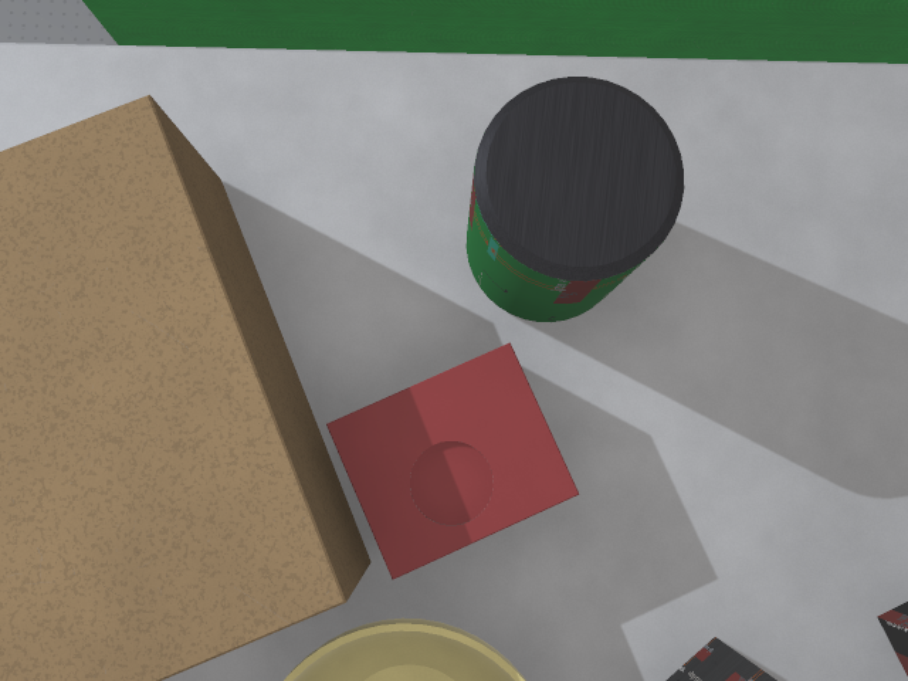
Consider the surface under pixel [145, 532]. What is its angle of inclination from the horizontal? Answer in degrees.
Approx. 0°.
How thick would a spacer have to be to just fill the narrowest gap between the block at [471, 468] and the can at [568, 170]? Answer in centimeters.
Approx. 1.9 cm.
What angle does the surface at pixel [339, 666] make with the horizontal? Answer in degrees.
Approx. 51°.
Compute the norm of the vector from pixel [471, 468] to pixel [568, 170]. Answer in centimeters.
Approx. 12.5 cm.
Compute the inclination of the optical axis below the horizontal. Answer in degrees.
Approx. 83°.
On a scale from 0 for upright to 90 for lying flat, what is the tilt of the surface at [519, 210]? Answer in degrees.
Approx. 90°.
